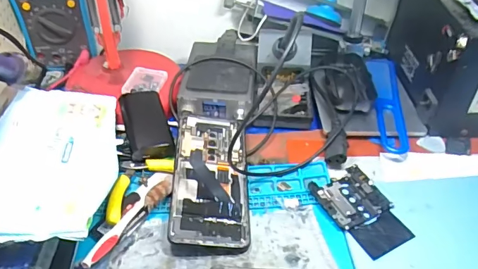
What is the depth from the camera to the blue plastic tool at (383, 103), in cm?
51.6
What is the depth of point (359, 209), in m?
0.39
